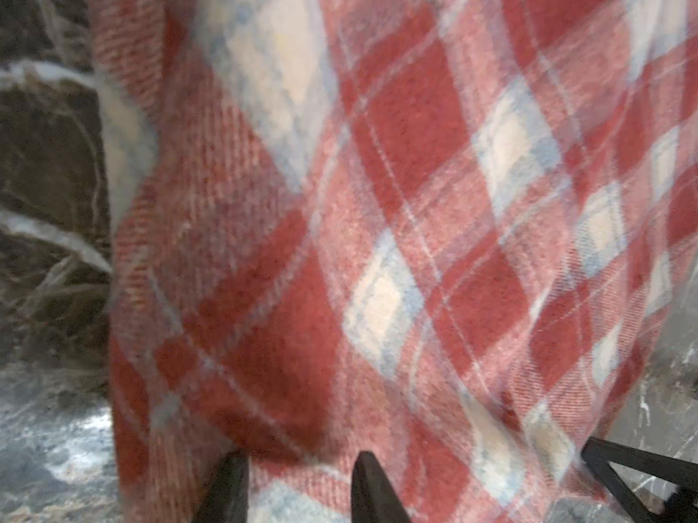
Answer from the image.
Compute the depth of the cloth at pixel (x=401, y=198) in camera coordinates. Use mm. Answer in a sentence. The depth is 123 mm.
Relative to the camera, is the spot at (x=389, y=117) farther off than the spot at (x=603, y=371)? No
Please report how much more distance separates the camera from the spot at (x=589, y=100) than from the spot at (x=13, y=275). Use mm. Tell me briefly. Around 84 mm, I think.
